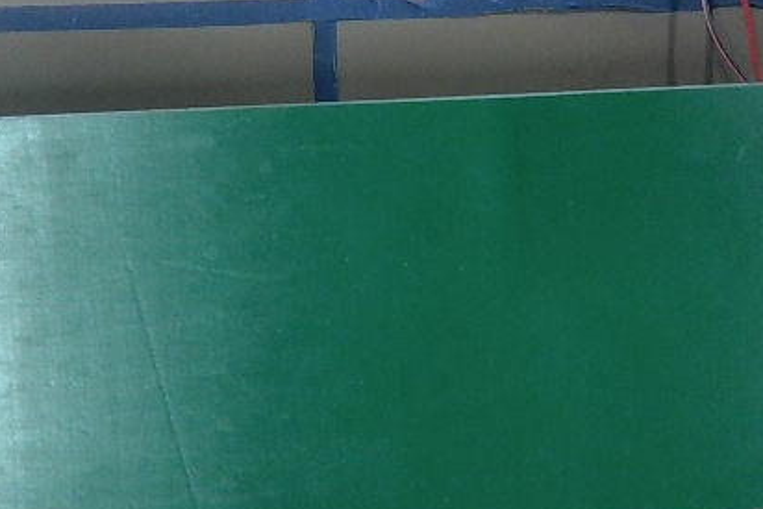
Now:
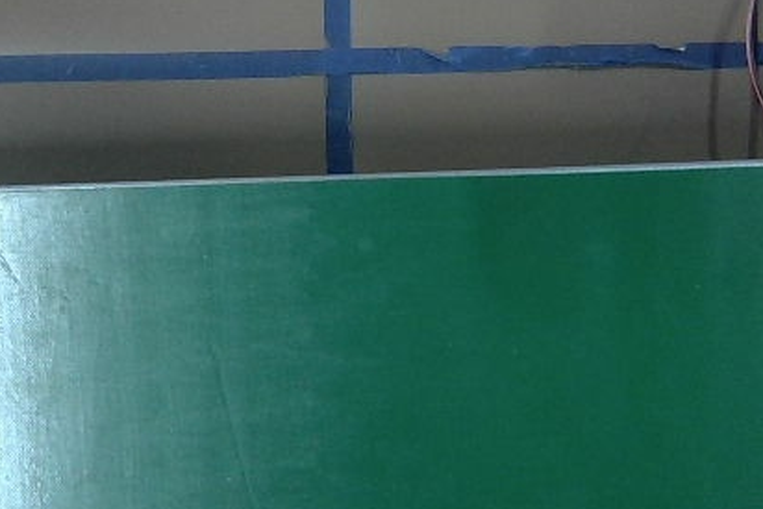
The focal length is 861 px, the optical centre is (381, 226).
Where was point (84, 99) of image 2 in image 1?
[88, 47]
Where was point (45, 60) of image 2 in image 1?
[51, 11]
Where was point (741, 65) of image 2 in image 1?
[697, 8]
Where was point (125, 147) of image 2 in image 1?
[126, 91]
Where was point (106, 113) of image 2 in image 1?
[109, 60]
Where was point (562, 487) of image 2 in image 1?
[532, 386]
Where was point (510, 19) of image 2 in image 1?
out of view
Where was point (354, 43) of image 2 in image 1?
out of view
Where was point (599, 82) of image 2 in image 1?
[565, 26]
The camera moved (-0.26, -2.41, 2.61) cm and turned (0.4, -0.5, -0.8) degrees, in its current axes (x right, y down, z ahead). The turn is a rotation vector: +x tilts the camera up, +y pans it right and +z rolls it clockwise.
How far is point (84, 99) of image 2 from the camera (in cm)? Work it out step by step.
Same point in image 1: (88, 47)
Lens distortion: small
Without the rotation = (88, 47) rotated by (-0.4, 0.5, 0.8) degrees = (99, 50)
Shift in y = 50 - 99 = -49 px
Pixels from centre = 50 - 226 = -176 px
Depth = (focal length * move down - pixels from centre * move ahead) / shift = (861 * (-2.41) - (-176) * 2.61) / (-49) = (-2075.01 - (-459.36)) / (-49) = -1615.65 / (-49) = 33.0 cm
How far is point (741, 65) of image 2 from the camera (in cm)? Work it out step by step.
Same point in image 1: (697, 8)
Lens distortion: small
Without the rotation = (697, 8) rotated by (-0.4, 0.5, 0.8) degrees = (708, 18)
Shift in y = 18 - 65 = -47 px
Pixels from centre = 18 - 226 = -208 px
Depth = (focal length * move down - pixels from centre * move ahead) / shift = (861 * (-2.41) - (-208) * 2.61) / (-47) = (-2075.01 - (-542.88)) / (-47) = -1532.13 / (-47) = 32.6 cm
